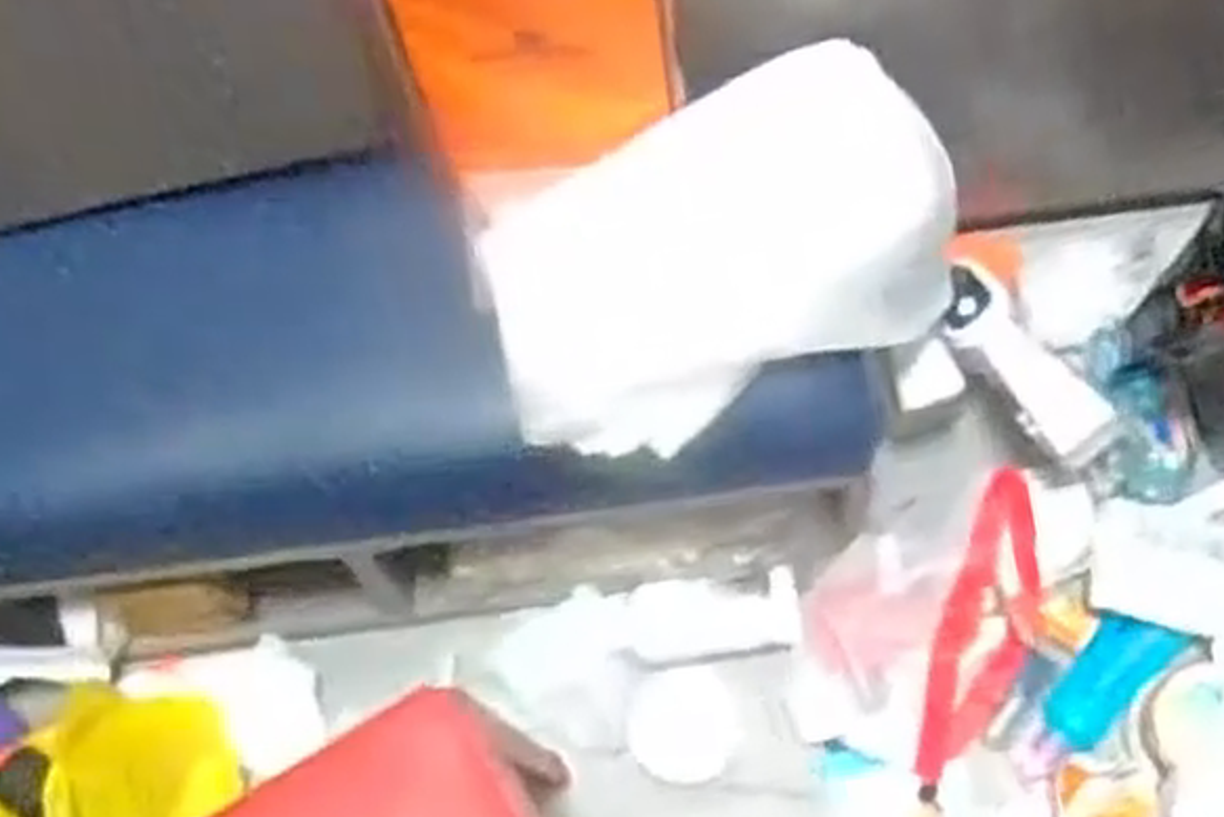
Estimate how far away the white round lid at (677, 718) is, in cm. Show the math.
Edges: (623, 729), (745, 729)
Actual span ≈ 10.0 cm
Apparent span = 745 − 623 = 122 px
Focal length ≈ 1560 px
Depth = focal length × actual span / apparent span = 1560 × 10.0 / 122 = 127.9 cm
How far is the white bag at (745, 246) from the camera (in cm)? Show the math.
Edges: (505, 363), (948, 153)
Actual span ≈ 34.9 cm
Apparent span = √((948 − 505)² + (363 − 153)²) = 490 px
Depth = focal length × actual span / apparent span = 1560 × 34.9 / 490 = 111.1 cm
